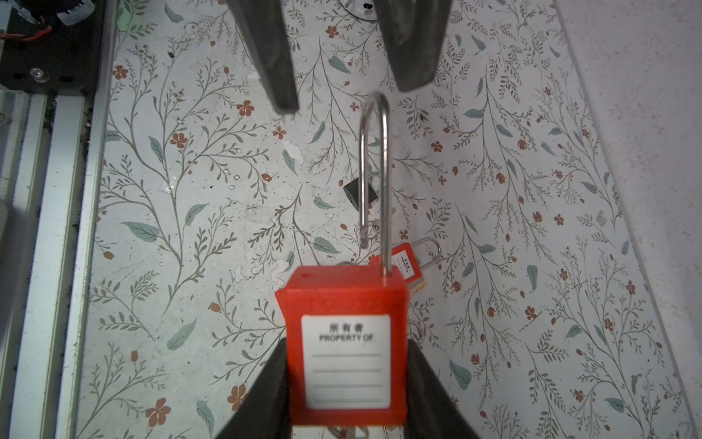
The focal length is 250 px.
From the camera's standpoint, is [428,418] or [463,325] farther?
[463,325]

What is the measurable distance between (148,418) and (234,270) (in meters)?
0.127

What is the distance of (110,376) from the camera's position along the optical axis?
207 millimetres

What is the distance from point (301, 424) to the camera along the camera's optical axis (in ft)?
0.260

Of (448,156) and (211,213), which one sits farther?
(448,156)

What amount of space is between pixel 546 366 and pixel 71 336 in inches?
19.55

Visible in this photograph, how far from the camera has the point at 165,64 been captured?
0.903 feet

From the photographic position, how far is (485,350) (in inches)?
11.49

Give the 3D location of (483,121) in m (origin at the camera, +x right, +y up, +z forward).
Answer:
(0.203, 0.128, 0.370)

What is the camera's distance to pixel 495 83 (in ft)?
1.290

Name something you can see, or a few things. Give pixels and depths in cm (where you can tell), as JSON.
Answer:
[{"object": "red padlock", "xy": [345, 341], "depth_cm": 7.4}, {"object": "black-headed key", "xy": [359, 193]}]

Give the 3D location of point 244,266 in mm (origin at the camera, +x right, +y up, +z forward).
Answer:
(-106, -52, 249)

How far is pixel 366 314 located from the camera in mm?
72

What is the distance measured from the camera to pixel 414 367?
77 millimetres

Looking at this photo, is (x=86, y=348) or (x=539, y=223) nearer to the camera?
(x=86, y=348)

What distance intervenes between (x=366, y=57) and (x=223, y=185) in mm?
250

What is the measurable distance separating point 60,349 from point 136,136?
188 mm

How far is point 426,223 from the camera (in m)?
0.310
